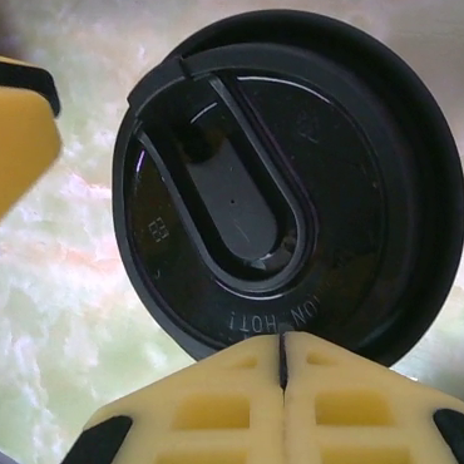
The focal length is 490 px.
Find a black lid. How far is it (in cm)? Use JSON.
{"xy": [290, 186], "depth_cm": 10.4}
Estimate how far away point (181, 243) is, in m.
0.121
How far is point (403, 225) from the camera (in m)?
0.098
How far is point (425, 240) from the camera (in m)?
0.103
